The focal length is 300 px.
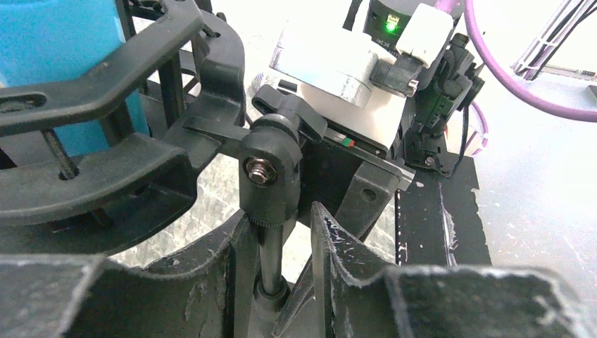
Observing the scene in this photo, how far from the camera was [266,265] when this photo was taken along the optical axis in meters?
0.148

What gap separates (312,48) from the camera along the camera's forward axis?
0.401 ft

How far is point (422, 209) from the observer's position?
1.370ft

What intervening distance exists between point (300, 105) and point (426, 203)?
1.182 ft

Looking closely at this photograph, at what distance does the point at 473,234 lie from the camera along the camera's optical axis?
39.6cm

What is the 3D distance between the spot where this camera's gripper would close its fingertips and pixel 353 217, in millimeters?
40

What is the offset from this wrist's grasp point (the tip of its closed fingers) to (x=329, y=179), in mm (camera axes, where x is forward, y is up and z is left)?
(21, 13, -24)

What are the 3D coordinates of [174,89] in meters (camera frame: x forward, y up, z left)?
(0.107, 0.029, 0.044)

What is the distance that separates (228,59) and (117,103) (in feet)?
0.154

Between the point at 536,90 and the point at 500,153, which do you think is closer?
the point at 500,153

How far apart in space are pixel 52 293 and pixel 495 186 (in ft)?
1.739

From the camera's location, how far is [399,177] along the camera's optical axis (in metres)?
0.152

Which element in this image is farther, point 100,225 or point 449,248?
point 449,248

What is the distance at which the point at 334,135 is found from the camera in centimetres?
16.1

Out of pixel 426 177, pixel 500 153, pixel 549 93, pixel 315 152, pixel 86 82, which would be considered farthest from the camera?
pixel 549 93

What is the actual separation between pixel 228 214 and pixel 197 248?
0.308m

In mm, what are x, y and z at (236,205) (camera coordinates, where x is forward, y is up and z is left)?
(399, -45, 81)

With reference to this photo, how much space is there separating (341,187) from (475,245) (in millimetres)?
308

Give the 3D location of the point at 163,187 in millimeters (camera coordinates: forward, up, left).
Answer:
(99, -5, 44)

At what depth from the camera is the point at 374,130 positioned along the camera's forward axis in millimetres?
157

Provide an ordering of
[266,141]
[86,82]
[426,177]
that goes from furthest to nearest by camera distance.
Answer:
[426,177] → [266,141] → [86,82]

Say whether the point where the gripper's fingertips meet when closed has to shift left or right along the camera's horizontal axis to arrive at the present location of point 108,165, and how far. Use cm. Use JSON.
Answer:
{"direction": "left", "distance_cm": 4.3}

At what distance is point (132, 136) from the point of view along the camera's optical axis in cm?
8.7

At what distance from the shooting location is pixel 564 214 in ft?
1.417

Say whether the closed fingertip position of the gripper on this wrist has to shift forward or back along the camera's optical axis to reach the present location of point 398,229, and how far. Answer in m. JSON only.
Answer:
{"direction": "forward", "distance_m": 0.246}

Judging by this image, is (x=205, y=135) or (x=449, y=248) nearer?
(x=205, y=135)

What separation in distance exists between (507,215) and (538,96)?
0.365 meters
